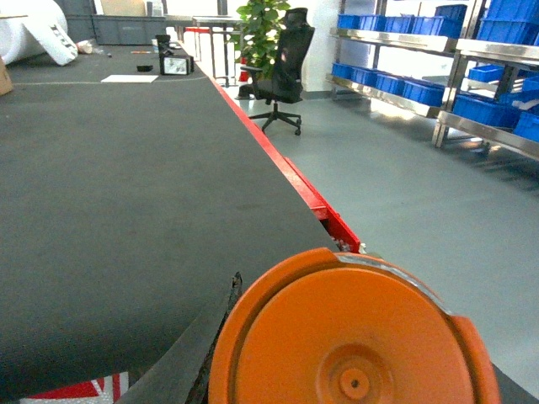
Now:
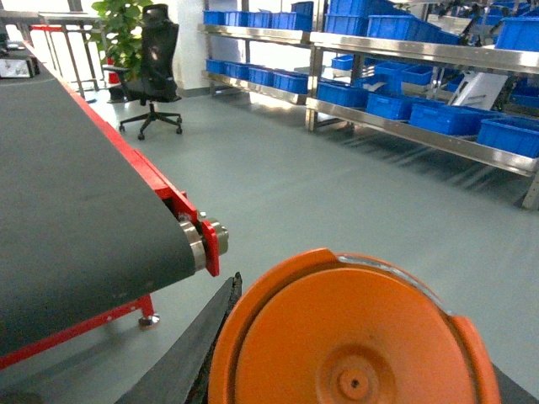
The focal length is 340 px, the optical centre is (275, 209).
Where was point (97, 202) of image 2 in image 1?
[255, 213]
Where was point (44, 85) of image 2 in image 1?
[198, 82]
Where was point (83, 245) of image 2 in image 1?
[246, 262]
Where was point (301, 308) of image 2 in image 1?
moved
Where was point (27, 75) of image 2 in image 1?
[184, 72]
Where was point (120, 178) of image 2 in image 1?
[274, 189]
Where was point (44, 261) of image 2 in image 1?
[211, 274]
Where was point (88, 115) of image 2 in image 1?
[238, 116]
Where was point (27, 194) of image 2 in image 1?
[190, 193]
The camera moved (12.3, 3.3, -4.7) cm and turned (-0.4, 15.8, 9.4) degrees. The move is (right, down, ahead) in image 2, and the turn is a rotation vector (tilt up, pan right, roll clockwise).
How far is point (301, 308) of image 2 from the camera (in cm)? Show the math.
Same point in image 1: it moved, so can't triangulate
Depth by eye ~ 6.5 cm
